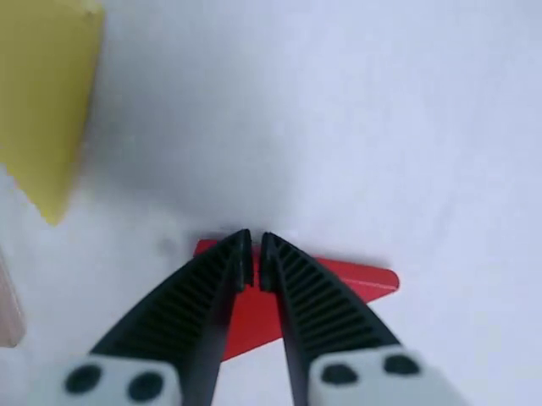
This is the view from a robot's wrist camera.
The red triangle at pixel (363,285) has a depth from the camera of 13.3 cm.
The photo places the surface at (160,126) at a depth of 11.9 cm.
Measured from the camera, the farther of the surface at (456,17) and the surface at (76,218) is the surface at (76,218).
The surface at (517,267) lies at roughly 13.3 cm from the camera.
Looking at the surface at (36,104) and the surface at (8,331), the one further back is the surface at (8,331).
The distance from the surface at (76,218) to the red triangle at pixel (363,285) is 10.6 cm.
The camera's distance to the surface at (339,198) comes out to 12.5 cm.
